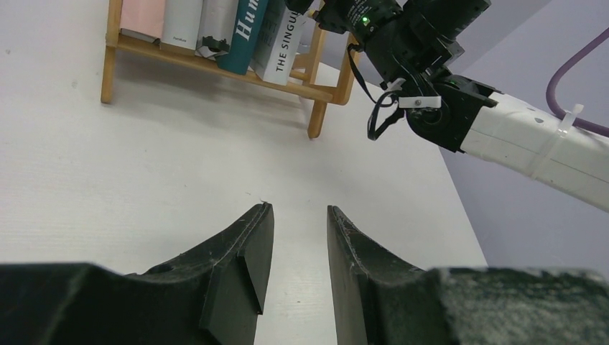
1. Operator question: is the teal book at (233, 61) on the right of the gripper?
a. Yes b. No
b
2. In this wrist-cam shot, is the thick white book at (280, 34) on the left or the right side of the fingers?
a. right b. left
b
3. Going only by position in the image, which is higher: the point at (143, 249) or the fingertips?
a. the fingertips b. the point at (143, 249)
a
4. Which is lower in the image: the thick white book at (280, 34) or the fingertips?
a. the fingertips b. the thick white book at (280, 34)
a
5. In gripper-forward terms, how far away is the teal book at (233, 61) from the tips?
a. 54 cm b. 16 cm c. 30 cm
c
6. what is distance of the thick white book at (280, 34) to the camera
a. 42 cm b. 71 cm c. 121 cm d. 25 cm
a
